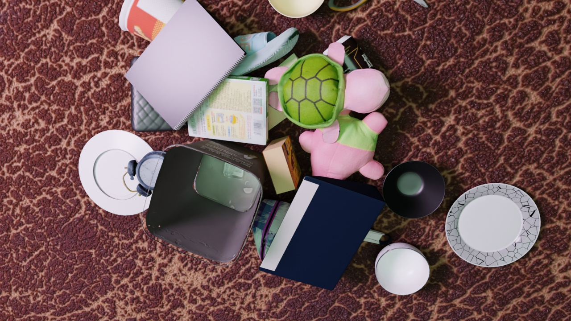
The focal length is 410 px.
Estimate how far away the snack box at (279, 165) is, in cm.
84.5
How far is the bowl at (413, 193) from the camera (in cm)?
85.9
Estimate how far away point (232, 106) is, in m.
0.798
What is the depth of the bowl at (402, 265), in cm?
89.6
